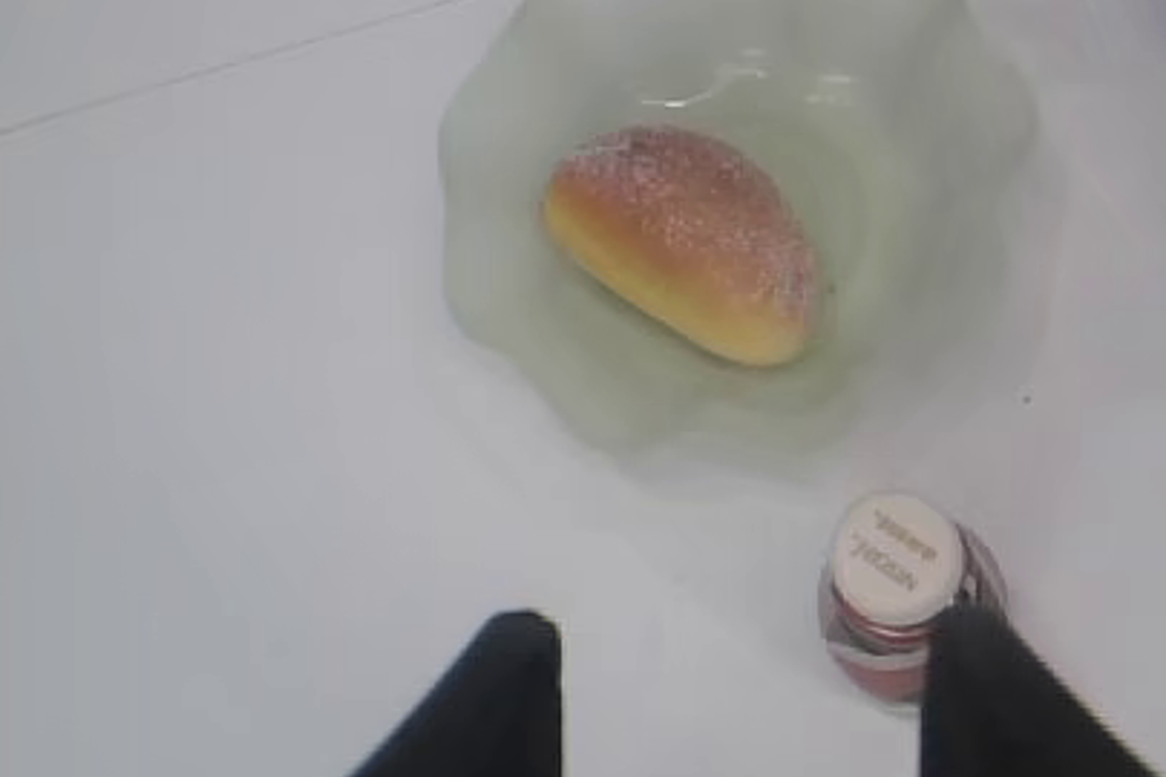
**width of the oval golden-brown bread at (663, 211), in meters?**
The oval golden-brown bread at (663, 211) is roughly 0.066 m across.

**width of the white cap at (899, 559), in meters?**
The white cap at (899, 559) is roughly 0.031 m across.

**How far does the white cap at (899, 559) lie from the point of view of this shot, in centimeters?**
Looking through the camera, the white cap at (899, 559) is about 34.0 cm away.

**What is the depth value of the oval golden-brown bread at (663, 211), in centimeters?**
The oval golden-brown bread at (663, 211) has a depth from the camera of 49.3 cm.

